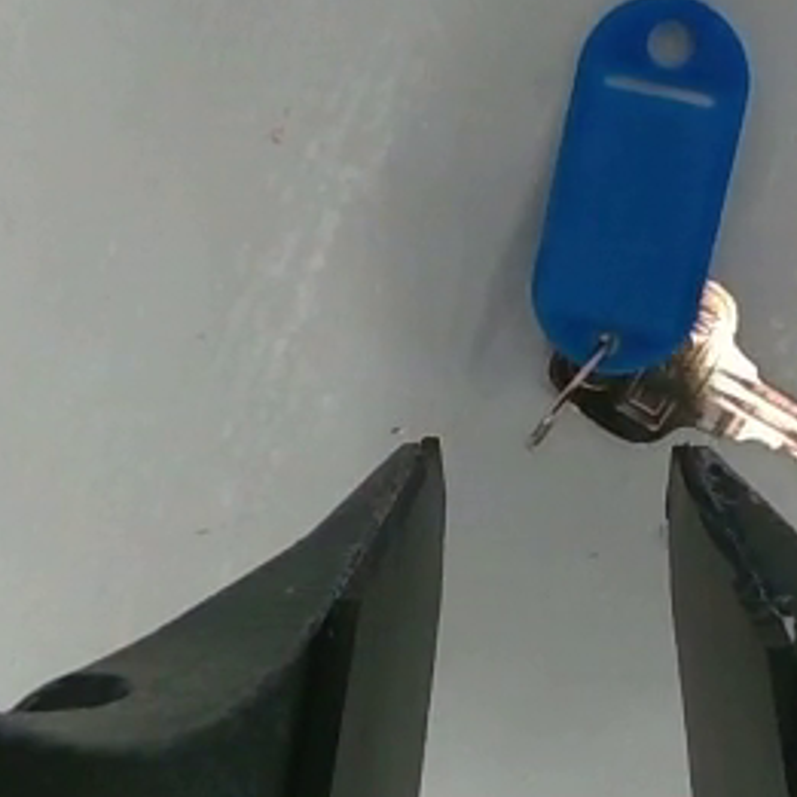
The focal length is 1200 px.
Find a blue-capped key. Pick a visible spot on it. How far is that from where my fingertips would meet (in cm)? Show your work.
Where the fingertips would meet: pixel (553, 473), depth ≈ 14.9 cm
Blue-capped key: pixel (655, 117), depth ≈ 15.4 cm
Ahead = object depth - fingertip depth = 15.4 - 14.9 = 0.5 cm
Right of the fingertips ≈ 1.3 cm
Down from the fingertips ≈ -4.5 cm
Distance = √(ahead² + right² + down²) = √(0.5² + 1.3² + (-4.5)²) = 4.7 cm
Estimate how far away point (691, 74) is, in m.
0.153
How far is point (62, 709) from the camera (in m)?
0.072
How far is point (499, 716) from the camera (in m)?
0.177
